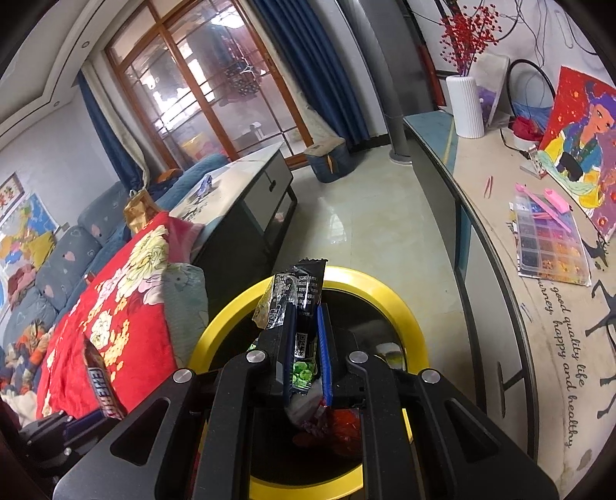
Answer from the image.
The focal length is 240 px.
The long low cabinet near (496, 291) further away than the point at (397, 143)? Nope.
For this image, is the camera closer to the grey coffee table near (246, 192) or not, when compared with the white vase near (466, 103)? Nope.
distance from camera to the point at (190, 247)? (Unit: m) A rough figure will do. I'd say 0.70 meters.
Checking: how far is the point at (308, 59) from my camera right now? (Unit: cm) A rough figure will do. Roughly 124 centimeters.
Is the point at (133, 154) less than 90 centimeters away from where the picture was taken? Nope.
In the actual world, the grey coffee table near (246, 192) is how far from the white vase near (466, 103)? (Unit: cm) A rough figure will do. Around 93 centimeters, point to point.
